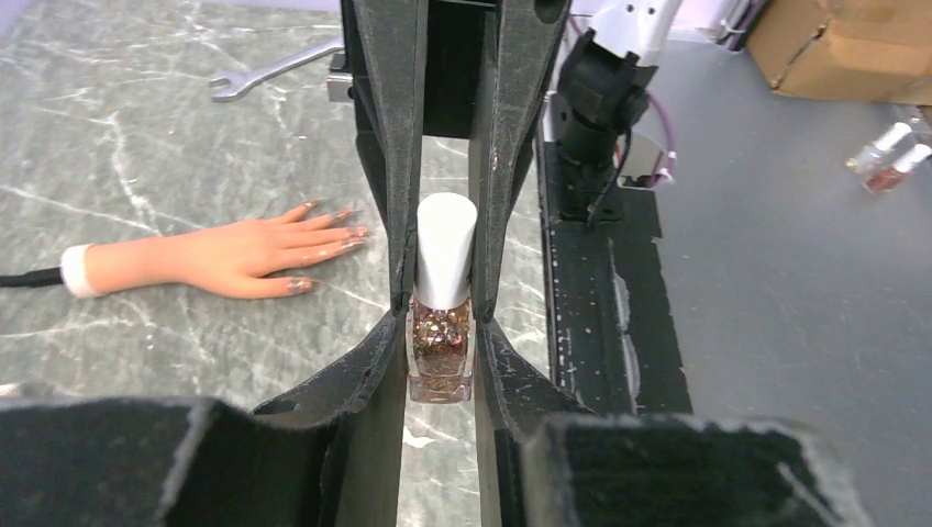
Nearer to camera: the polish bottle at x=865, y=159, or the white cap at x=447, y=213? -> the white cap
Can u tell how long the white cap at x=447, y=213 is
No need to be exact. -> 3 cm
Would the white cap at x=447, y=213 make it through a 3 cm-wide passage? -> yes
